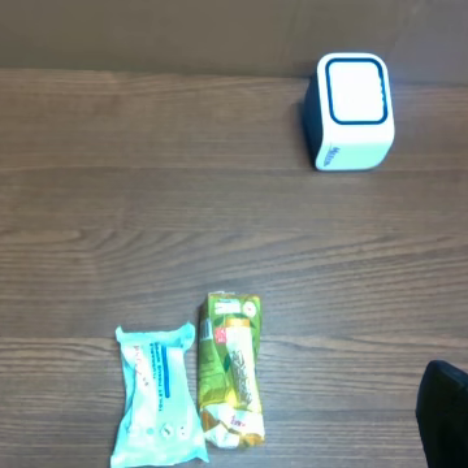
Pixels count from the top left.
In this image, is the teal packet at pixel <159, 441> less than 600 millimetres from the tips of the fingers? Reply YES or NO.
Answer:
YES
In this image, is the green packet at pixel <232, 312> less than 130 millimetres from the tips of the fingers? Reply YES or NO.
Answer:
NO
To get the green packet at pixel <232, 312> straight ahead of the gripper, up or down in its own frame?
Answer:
down
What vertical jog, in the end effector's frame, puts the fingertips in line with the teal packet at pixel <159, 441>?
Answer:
down: 250 millimetres
